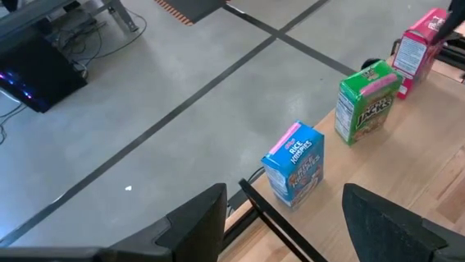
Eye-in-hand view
[request] In terms of the image's left and right, which way does the green cereal box at (369, 89) go to reach the blue box at (294, 159)?
[reply] left
[request] Would a person carrying the blue box at (294, 159) over to the red box at (416, 53) have to move it toward the right or the left side of the photo?
[reply] right
[request] Is the green cereal box at (369, 89) less than 200 mm wide?
[reply] yes
[request] Compared to the red box at (416, 53), is the blue box at (294, 159) down or up on screen?
[reply] down
